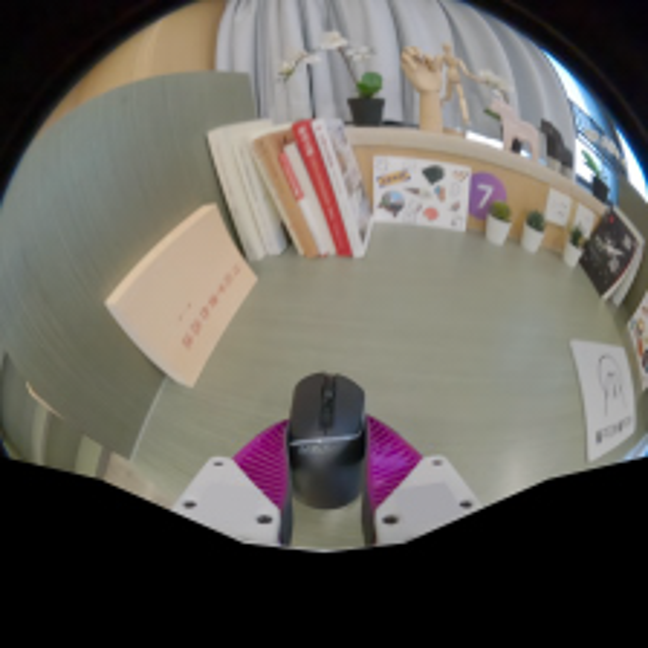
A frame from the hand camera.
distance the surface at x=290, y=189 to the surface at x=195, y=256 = 173 mm.
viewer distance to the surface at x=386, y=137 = 386 mm.
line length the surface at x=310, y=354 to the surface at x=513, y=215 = 533 mm.
